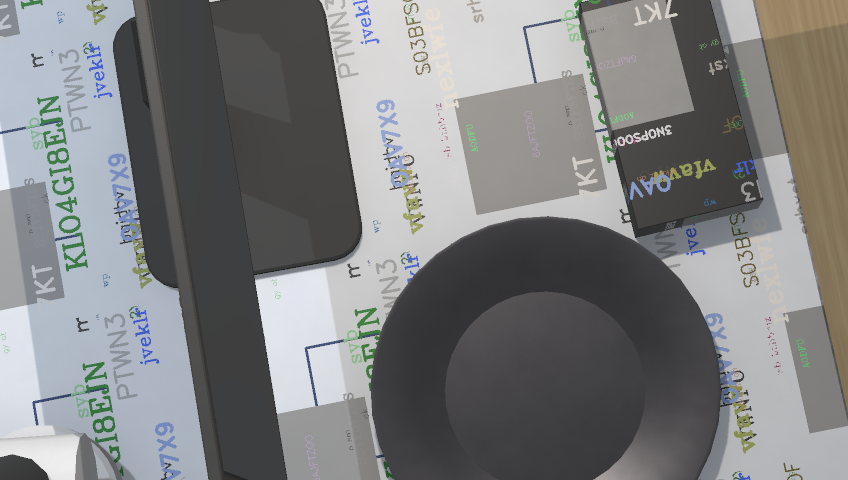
<question>What's farther from the viewpoint: the monitor at (x=205, y=194) or the point at (x=787, y=296)?</question>
<answer>The more distant is the point at (x=787, y=296).</answer>
<question>Estimate the distance from the camera to the plate at (x=545, y=361).</question>
<answer>5.5 feet or so.</answer>
<question>Need depth of the box at (x=669, y=111) from the camera.</question>
<answer>It's about 5.5 feet away.</answer>
